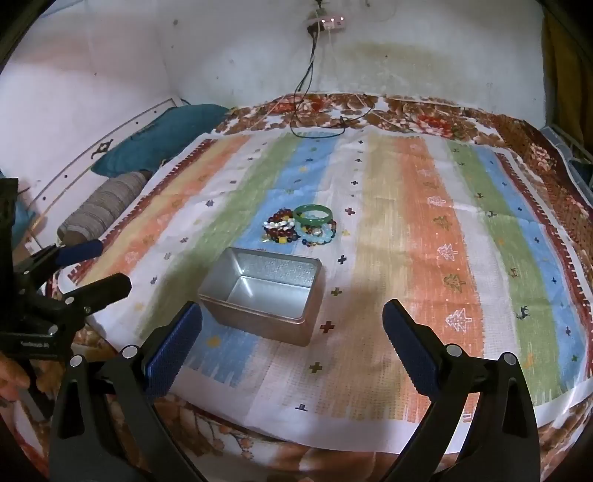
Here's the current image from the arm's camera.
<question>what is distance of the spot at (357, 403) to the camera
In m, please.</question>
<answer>0.195 m or so.</answer>
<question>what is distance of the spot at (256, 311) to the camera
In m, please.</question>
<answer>0.243 m or so.</answer>
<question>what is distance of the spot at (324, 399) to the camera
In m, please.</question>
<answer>0.204 m or so.</answer>
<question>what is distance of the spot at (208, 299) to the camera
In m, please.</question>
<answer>0.261 m or so.</answer>
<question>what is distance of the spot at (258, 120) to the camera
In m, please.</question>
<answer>0.907 m or so.</answer>
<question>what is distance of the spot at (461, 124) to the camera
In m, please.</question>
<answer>0.631 m or so.</answer>
